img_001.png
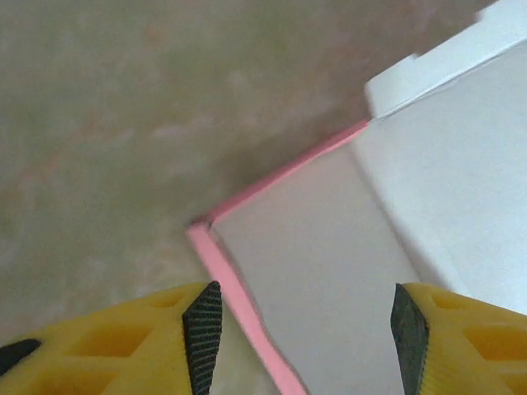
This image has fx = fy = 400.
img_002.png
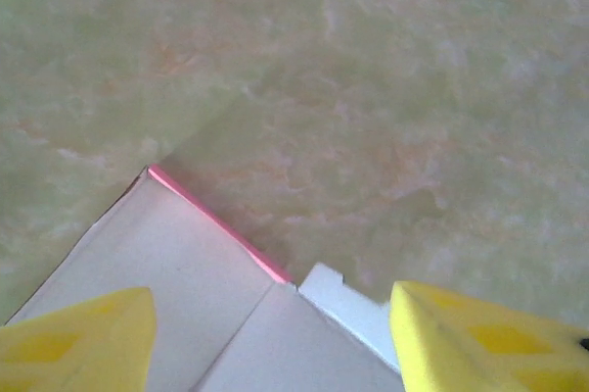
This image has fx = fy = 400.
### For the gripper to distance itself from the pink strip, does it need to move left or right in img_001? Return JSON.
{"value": "left"}

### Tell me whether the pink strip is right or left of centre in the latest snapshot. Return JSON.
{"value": "left"}

